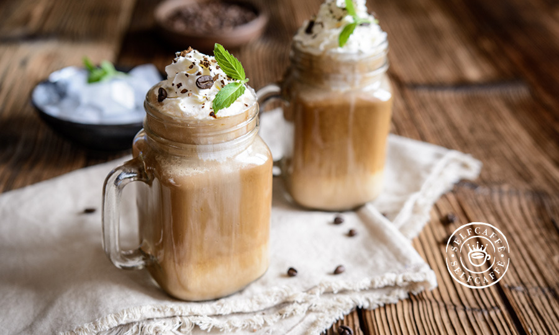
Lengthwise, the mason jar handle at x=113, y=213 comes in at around 7 cm.
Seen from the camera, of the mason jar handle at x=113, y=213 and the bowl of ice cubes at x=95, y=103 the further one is the bowl of ice cubes.
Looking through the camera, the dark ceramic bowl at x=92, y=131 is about 71 cm away.
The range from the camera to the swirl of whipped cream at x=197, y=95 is 53 cm.
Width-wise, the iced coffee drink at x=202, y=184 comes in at 8 cm.
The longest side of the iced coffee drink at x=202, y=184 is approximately 16 cm.
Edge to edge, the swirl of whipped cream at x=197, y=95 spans 5 cm.
